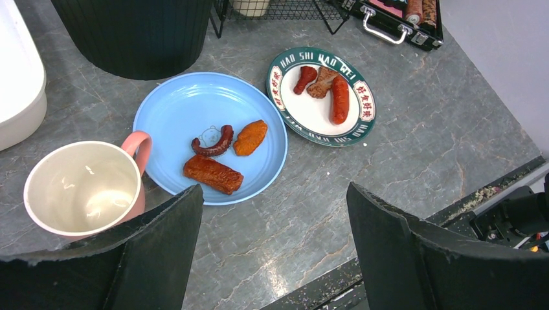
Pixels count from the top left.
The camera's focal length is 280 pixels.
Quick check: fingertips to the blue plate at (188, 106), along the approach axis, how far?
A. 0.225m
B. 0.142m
A
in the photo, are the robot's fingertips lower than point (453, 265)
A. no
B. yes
A
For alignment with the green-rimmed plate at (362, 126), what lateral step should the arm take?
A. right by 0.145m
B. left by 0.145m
A
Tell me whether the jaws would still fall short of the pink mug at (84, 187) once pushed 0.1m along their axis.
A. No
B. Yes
A
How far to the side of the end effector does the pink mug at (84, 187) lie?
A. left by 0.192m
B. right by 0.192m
A
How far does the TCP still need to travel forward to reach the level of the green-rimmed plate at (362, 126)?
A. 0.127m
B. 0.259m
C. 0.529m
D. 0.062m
B
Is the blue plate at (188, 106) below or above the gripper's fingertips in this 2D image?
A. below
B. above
B
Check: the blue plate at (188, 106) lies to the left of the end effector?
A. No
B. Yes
B
